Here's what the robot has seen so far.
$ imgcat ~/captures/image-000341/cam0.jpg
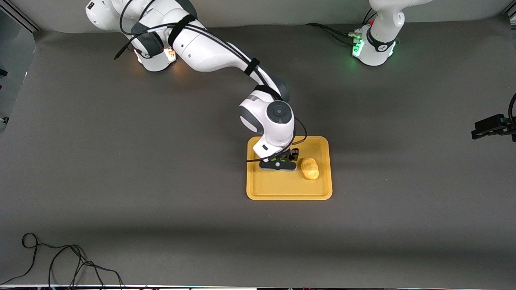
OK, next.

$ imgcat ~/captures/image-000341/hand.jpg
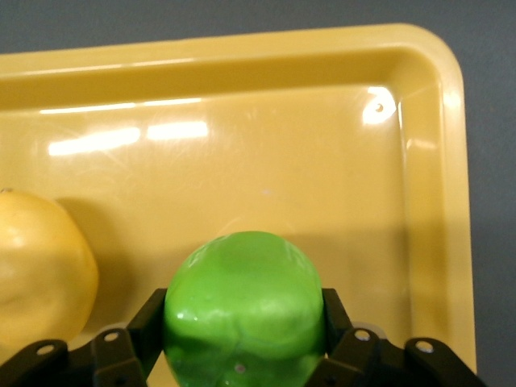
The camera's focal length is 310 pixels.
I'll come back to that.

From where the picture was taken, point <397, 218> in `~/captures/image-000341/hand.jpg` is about 0.204 meters away.
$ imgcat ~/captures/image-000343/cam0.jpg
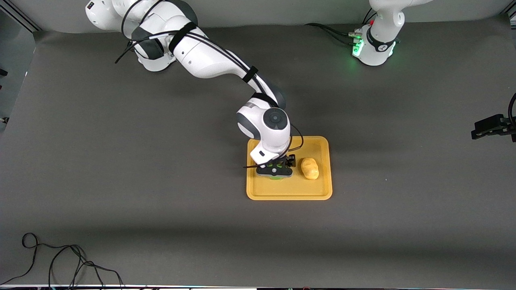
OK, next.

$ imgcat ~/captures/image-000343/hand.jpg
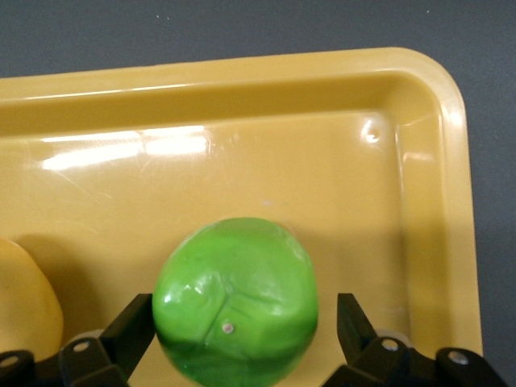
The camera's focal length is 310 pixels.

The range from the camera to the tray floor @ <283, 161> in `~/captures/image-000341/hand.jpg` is 0.204 meters.
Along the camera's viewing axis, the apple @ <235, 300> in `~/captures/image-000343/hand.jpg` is 0.119 meters out.
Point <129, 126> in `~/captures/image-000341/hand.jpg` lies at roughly 0.205 meters from the camera.
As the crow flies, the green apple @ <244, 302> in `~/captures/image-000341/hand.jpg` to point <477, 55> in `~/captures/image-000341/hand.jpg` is 0.214 meters.
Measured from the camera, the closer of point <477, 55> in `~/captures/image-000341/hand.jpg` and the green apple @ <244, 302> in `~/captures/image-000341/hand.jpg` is the green apple @ <244, 302> in `~/captures/image-000341/hand.jpg`.
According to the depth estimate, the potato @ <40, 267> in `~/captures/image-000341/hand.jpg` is 0.158 meters from the camera.
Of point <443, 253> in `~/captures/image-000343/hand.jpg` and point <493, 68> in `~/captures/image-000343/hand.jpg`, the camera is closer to point <443, 253> in `~/captures/image-000343/hand.jpg`.
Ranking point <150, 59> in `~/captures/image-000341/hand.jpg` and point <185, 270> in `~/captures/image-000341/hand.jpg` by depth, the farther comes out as point <150, 59> in `~/captures/image-000341/hand.jpg`.
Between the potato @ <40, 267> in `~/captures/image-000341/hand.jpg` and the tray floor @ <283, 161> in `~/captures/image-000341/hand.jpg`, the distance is 0.148 meters.
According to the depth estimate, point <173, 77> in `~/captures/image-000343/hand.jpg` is 0.156 meters from the camera.
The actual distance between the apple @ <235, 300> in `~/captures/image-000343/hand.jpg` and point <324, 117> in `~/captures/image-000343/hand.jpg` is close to 0.119 meters.
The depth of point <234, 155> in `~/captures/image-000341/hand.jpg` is 0.204 meters.
